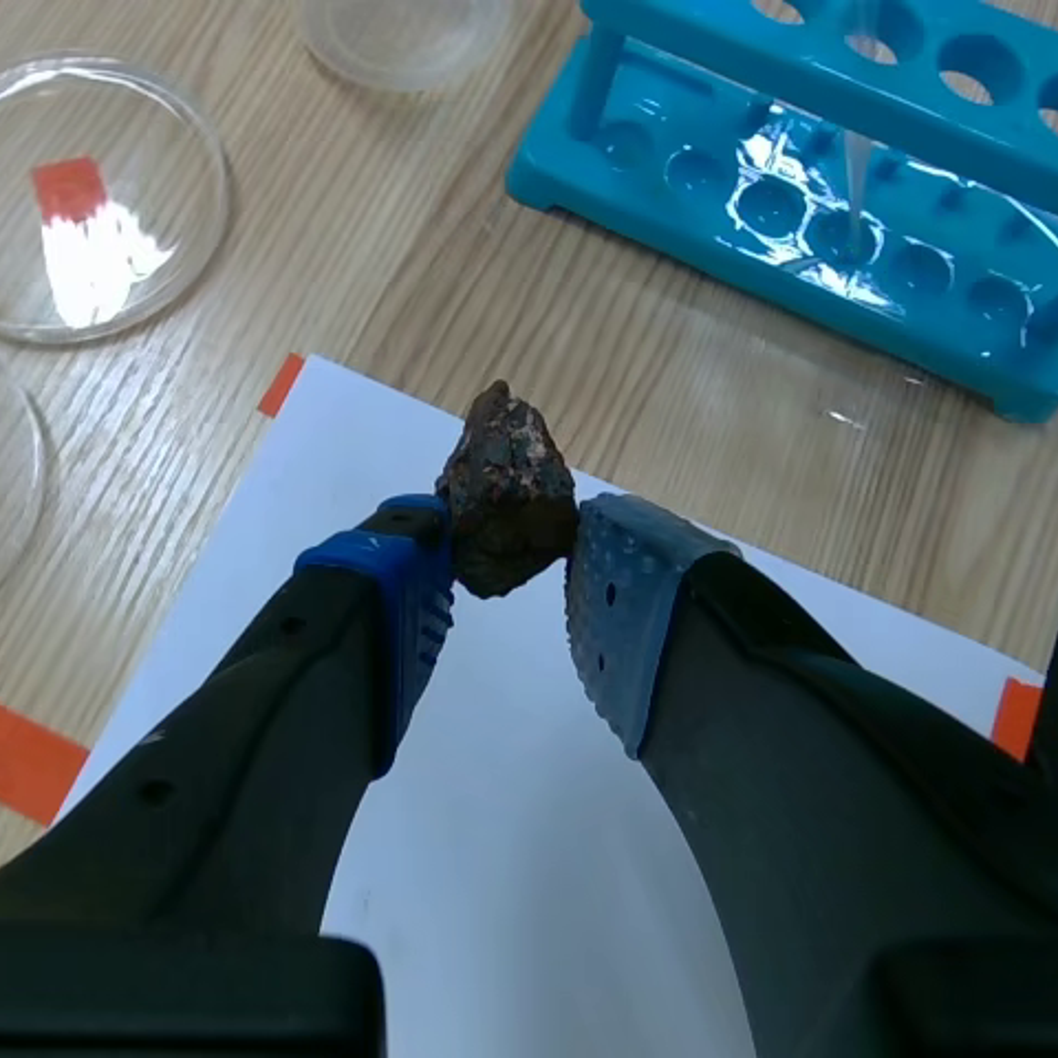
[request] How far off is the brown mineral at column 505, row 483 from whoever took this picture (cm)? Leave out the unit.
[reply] 14.3
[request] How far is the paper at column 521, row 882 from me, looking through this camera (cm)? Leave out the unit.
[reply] 20.1
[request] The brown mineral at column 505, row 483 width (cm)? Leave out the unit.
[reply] 2.2
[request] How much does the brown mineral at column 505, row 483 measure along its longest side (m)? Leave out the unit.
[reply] 0.036
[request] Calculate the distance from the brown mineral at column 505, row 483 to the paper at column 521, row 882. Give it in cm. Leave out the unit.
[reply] 10.6
